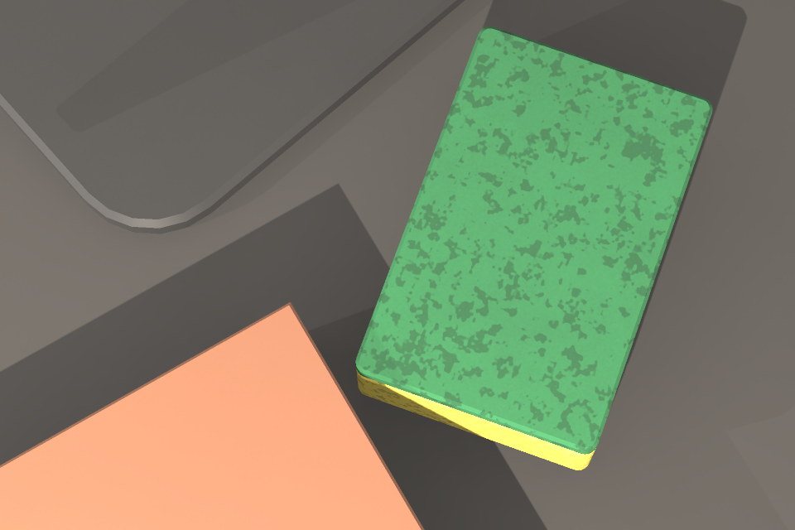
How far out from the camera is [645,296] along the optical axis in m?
0.61

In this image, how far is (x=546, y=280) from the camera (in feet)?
2.00

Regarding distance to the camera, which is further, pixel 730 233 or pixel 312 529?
pixel 730 233

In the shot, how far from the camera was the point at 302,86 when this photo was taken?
25.54 inches

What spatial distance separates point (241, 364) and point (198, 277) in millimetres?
55

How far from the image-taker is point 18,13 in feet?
2.15

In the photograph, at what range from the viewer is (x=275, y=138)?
0.65 meters

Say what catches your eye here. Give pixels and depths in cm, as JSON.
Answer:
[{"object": "sponge", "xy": [532, 248], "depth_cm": 61.3}]

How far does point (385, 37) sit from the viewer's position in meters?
0.65

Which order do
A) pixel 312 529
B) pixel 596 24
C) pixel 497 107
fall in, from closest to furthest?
1. pixel 312 529
2. pixel 497 107
3. pixel 596 24

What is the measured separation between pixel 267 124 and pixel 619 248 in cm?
11.0

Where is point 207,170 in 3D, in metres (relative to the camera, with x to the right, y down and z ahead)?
(-0.055, -0.027, 0.642)

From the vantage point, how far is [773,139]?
0.66 m

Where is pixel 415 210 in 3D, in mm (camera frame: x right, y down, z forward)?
(5, -15, 616)

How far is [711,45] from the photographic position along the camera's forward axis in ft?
2.17

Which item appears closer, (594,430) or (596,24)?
(594,430)

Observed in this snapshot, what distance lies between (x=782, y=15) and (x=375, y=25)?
0.398 feet

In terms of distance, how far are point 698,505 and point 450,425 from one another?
2.87 inches
